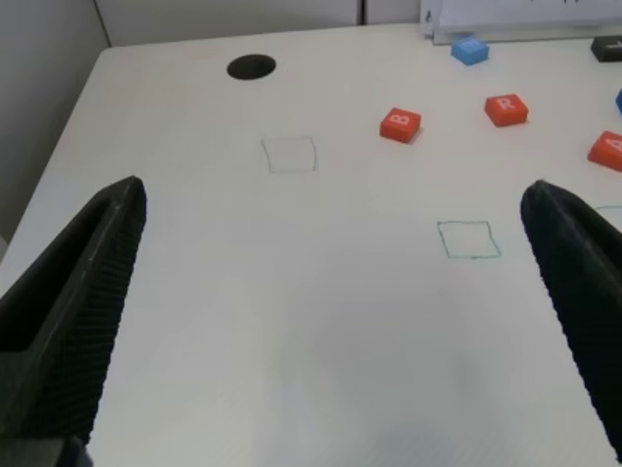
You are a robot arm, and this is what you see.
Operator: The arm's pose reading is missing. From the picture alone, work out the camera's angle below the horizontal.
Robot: 48°.
